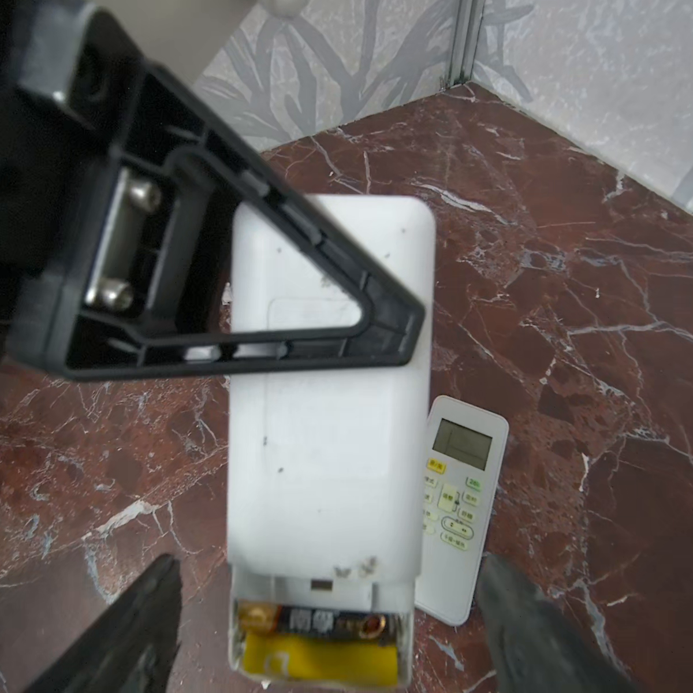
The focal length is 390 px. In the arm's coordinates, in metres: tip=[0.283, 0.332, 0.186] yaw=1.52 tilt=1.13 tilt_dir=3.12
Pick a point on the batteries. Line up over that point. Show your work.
Batteries: at (320, 657)
Going straight down, the gripper lands at: (323, 577)
Error right in the picture ≈ -0.001 m
Error up in the picture ≈ -0.015 m
Picture right, in the arm's axes = (cos(yaw), sin(yaw)) = (cos(1.52), sin(1.52)) = (0.051, 0.999)
Picture up, in the arm's axes = (-sin(yaw), cos(yaw)) = (-0.999, 0.051)
Move = error right × picture right + error up × picture up = -0.001 × (0.051, 0.999) + (-0.015) × (-0.999, 0.051) = (0.015, -0.002) m
New position = tip + move = (0.283, 0.332) + (0.015, -0.002) = (0.298, 0.330) m
Distance to move = √(0.015² + (-0.002)²) = 0.015 m
Lined up before moving (within 0.02 m)? 0.015 < 0.02, so yes
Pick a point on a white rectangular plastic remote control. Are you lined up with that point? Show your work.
White rectangular plastic remote control: at (326, 449)
Going straight down, the gripper lands at: (323, 577)
Error right in the picture ≈ 0.003 m
Error up in the picture ≈ 0.024 m
Picture right, in the arm's axes = (cos(yaw), sin(yaw)) = (cos(1.52), sin(1.52)) = (0.051, 0.999)
Picture up, in the arm's axes = (-sin(yaw), cos(yaw)) = (-0.999, 0.051)
Move = error right × picture right + error up × picture up = 0.003 × (0.051, 0.999) + 0.024 × (-0.999, 0.051) = (-0.024, 0.004) m
New position = tip + move = (0.283, 0.332) + (-0.024, 0.004) = (0.259, 0.336) m
Distance to move = √((-0.024)² + 0.004²) = 0.024 m
Lined up (within 0.02 m)? 0.024 ≥ 0.02, so no
